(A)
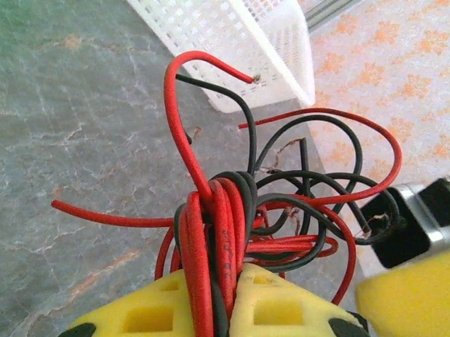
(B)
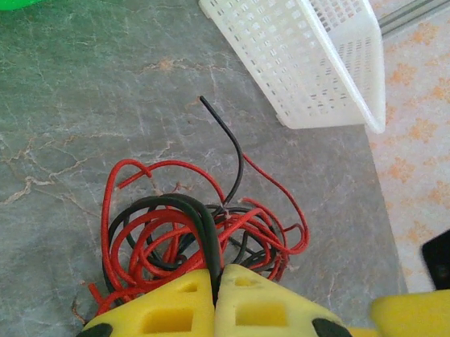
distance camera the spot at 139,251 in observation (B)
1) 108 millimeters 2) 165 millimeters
2)
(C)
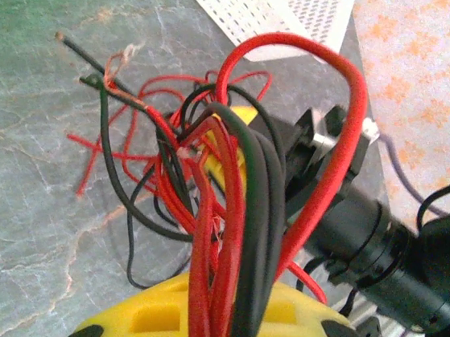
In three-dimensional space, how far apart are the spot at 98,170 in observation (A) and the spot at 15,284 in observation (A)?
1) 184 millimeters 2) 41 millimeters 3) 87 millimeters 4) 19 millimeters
3)
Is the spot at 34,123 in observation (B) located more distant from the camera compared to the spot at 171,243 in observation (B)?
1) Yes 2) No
2)
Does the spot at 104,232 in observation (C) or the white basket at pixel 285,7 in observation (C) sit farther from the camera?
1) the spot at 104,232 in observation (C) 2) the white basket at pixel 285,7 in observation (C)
2)
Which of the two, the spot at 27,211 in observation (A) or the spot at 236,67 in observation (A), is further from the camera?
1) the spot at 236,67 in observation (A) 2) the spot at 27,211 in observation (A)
1)
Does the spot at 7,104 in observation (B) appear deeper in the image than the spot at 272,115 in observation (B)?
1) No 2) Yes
1)
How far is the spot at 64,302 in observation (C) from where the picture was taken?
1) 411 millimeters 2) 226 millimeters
2)
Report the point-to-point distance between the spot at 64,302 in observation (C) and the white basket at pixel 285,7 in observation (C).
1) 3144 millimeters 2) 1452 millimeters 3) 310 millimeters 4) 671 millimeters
3)
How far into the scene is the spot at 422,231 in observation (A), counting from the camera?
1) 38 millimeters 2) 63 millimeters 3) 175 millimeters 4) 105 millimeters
3)
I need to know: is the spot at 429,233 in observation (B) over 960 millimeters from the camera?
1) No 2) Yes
1)
